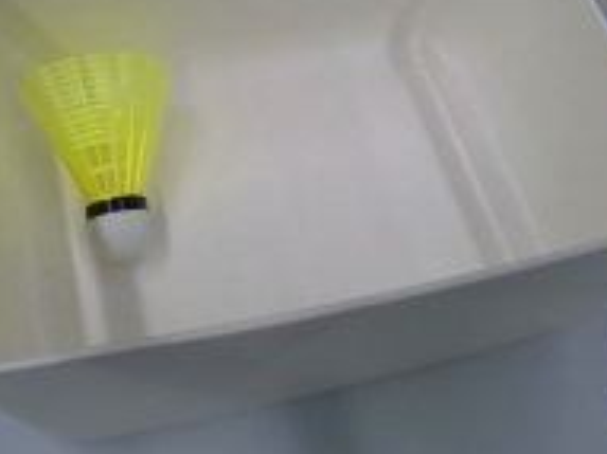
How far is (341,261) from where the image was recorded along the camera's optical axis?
1.013 feet

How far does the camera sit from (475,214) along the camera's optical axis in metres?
0.33

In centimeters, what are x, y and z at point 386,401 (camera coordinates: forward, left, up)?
(29.1, -3.2, -7.1)

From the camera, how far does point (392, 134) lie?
13.36 inches

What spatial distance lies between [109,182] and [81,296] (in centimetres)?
5.1

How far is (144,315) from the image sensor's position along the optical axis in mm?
285

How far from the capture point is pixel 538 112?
313 millimetres

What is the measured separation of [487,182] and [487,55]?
6.0cm

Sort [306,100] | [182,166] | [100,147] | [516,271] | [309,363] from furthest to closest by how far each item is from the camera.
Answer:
[306,100] → [182,166] → [100,147] → [309,363] → [516,271]

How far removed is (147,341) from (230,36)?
0.22 m

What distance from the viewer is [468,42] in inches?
13.48

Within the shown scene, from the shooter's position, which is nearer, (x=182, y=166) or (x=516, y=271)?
(x=516, y=271)

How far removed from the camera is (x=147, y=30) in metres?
0.31

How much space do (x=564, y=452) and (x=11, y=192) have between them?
24.9 centimetres

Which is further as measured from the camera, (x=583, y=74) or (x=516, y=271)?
(x=583, y=74)

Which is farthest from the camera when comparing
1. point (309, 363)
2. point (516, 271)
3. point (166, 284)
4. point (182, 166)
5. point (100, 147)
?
point (182, 166)

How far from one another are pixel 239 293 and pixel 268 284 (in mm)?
13

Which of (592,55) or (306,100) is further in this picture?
(306,100)

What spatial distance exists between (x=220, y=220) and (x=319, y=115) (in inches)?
2.91

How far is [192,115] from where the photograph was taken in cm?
32.7

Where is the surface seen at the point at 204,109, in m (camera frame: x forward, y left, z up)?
(0.329, 0.048, 0.057)

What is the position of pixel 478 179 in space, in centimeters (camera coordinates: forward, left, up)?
(33.4, -8.0, 2.2)

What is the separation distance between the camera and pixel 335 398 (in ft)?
0.95
